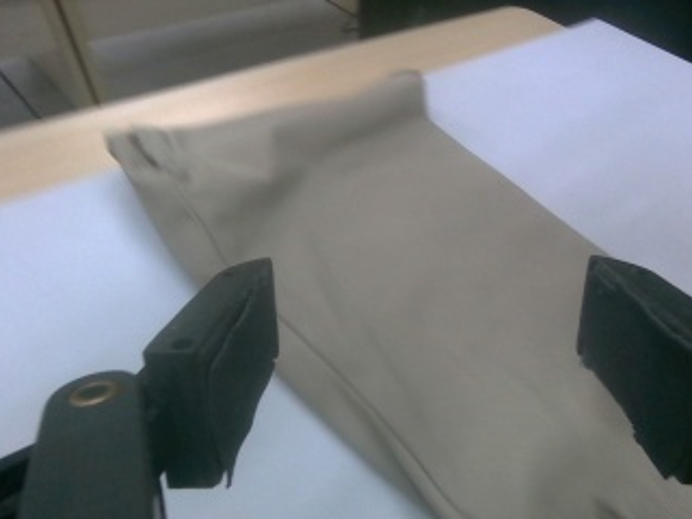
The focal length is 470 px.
<question>distance from camera to point column 388, row 383?</question>
<answer>19.5 centimetres</answer>
<question>Work out how far point column 20, row 35 is from the camera's viewpoint.</question>
<answer>116.4 centimetres</answer>
<question>How far away from the viewer does point column 83, row 74 sit?</question>
<answer>130.4 centimetres</answer>
<question>Can you tell if point column 338, row 22 is closer to the camera than point column 152, row 137?</question>
<answer>no</answer>
<question>Find the distance between point column 429, row 394 and the camera.</question>
<answer>19.2 centimetres</answer>
<question>Range to point column 623, row 453?</question>
<answer>17.7 centimetres</answer>
